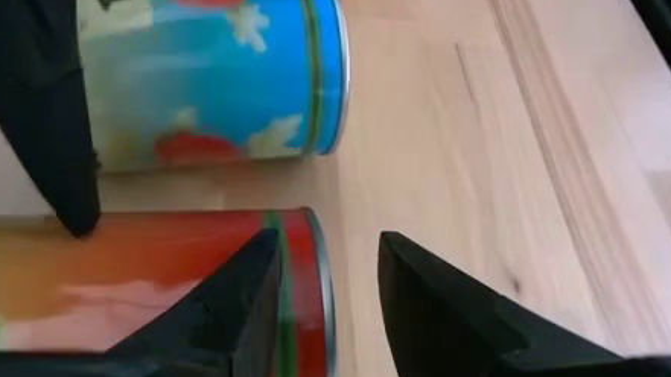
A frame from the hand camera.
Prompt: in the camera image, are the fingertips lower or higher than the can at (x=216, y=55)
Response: lower

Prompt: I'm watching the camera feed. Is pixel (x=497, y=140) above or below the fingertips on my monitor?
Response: above

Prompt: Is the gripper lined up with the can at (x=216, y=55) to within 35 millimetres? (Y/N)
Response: N

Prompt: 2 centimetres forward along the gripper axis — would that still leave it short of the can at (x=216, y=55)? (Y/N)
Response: Y

